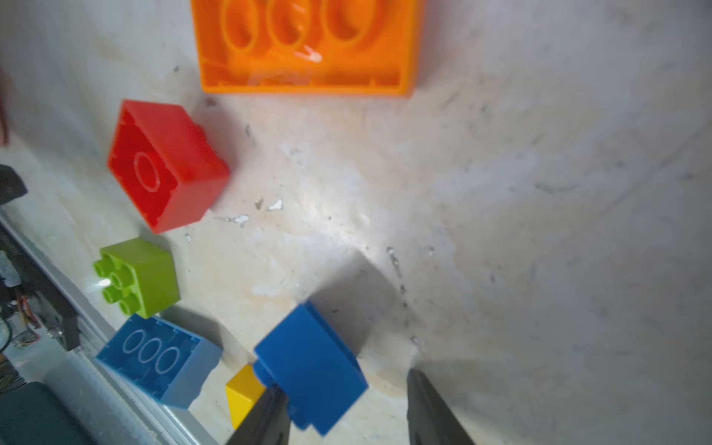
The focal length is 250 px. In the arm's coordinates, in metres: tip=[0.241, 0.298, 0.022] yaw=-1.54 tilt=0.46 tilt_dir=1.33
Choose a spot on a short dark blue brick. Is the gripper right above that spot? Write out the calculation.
Short dark blue brick: at (312, 365)
Spot straight below the gripper: (352, 378)
Gap right in the image ≈ -0.010 m
Gap up in the image ≈ 0.013 m
Image right, in the arm's axes = (cos(yaw), sin(yaw)) = (cos(-1.54), sin(-1.54)) = (0.031, -1.000)
Image up, in the arm's axes = (-sin(yaw), cos(yaw)) = (1.000, 0.031)
Move = gap right × image right + gap up × image up = -0.010 × (0.031, -1.000) + 0.013 × (1.000, 0.031) = (0.013, 0.010) m
New position = tip + move = (0.241, 0.298) + (0.013, 0.010) = (0.254, 0.308) m
Length of the move = √(0.013² + 0.010²) = 0.016 m
Lined up (within 0.02 m)? 0.016 < 0.02, so yes
